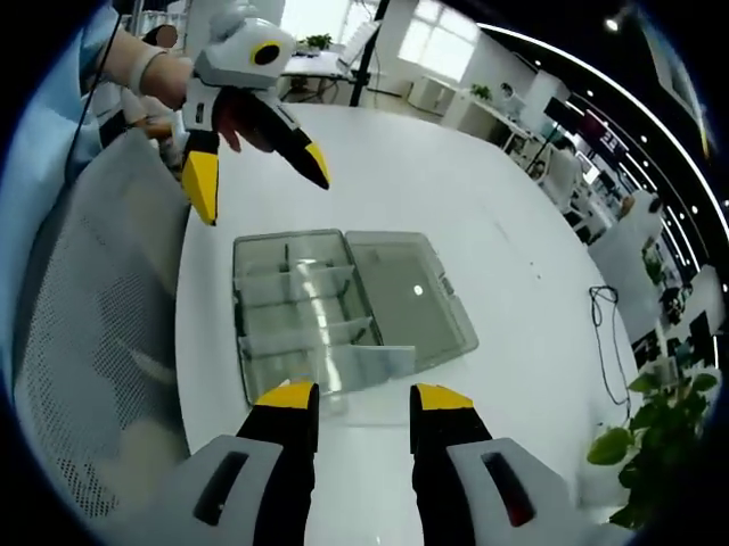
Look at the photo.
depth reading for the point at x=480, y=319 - 300 mm
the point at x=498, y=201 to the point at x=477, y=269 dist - 301 mm
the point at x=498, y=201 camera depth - 530 mm
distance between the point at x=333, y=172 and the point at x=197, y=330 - 330 mm
